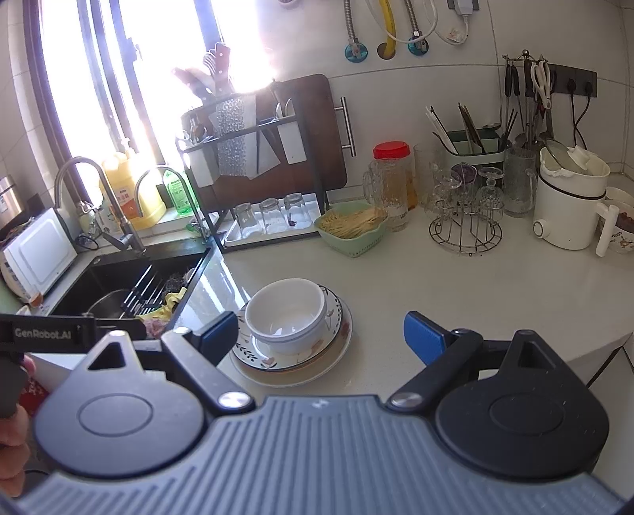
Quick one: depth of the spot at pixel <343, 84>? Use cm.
around 65.5 cm
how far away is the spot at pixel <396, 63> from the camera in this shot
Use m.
around 0.614 m
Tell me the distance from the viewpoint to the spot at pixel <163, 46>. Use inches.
around 26.7 in
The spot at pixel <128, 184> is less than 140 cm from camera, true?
yep
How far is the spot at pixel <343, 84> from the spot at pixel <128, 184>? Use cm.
around 76.3 cm
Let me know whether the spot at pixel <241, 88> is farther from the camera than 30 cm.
yep
